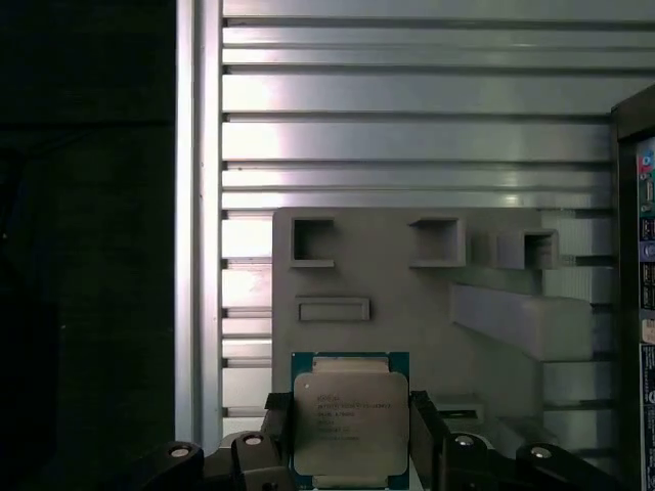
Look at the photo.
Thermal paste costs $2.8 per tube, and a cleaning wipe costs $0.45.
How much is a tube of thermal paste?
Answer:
A tube of thermal paste costs $2.8.
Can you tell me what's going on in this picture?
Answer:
A black gripper holds a computer processor over a grey fixture with raised slots and blocks, set on a ridged metal surface.
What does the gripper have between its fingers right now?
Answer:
A computer processor (CPU)
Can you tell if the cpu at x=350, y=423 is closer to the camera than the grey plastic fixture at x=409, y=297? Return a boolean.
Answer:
true
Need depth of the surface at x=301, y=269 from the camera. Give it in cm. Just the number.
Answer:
32.4
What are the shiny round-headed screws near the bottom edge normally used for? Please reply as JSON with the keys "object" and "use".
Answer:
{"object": "screws", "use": "fastening parts together"}
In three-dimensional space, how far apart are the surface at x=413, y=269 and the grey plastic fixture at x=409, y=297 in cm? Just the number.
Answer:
2.2
